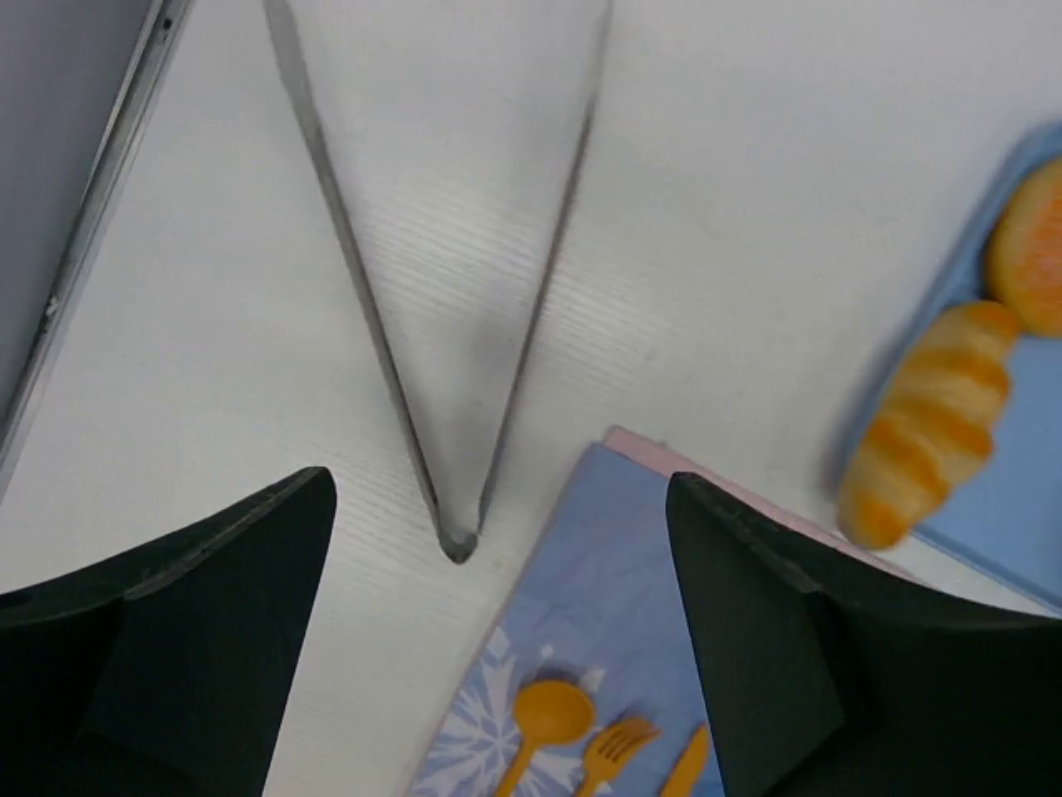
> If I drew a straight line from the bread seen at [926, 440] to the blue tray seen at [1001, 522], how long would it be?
~3.9 in
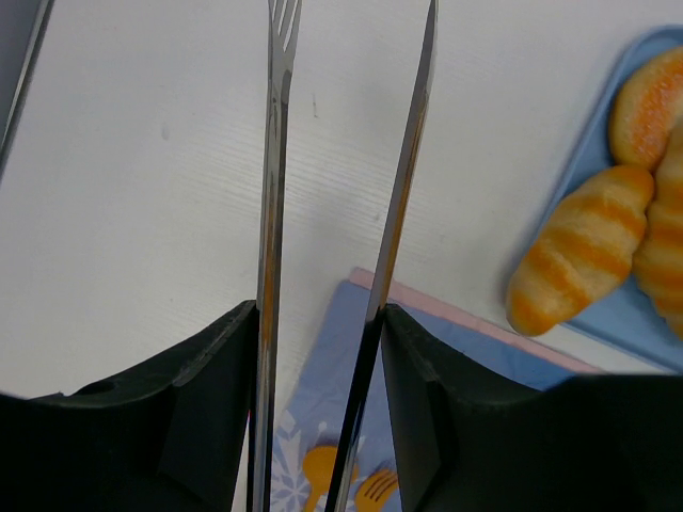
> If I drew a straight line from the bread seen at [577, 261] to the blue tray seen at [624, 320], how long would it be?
~3.6 in
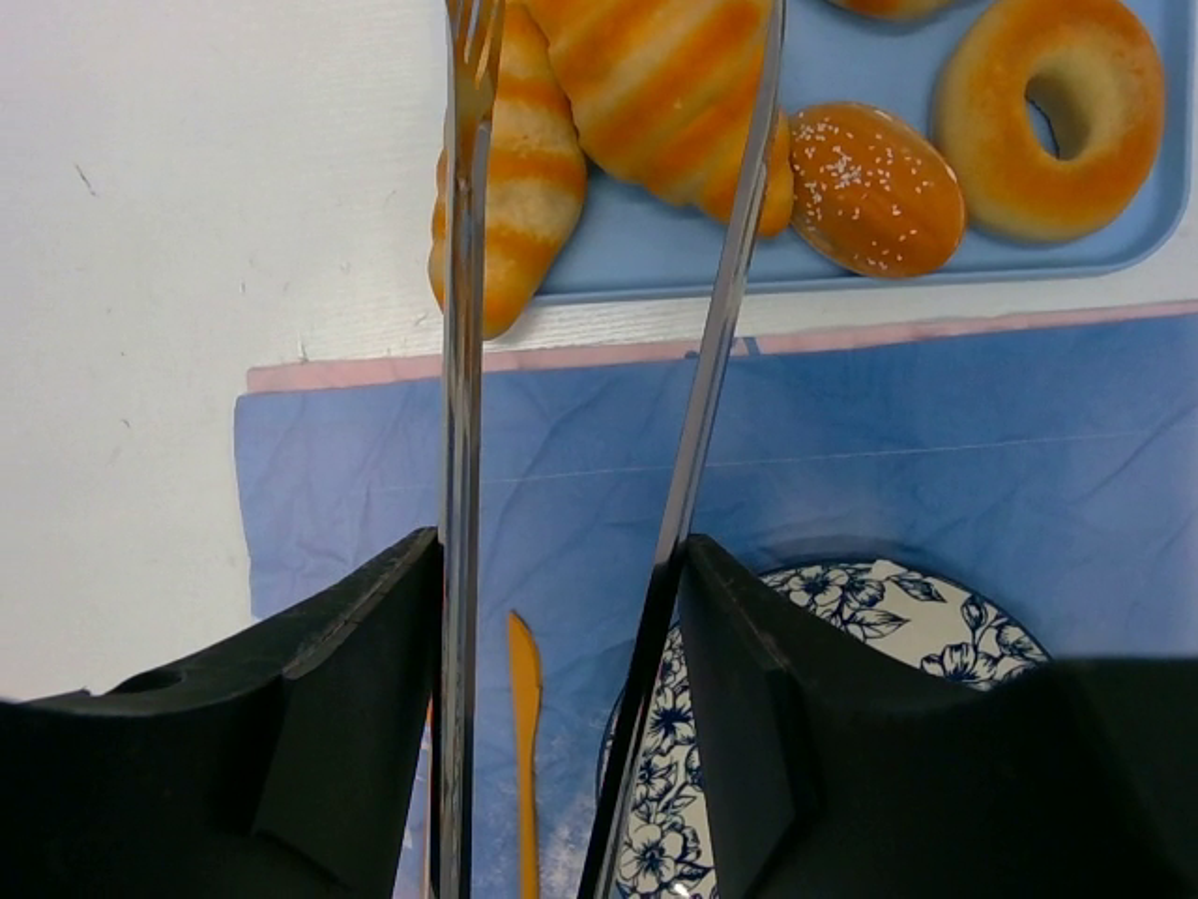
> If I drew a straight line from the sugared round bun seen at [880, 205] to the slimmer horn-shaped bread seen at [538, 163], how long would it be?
~5.2 in
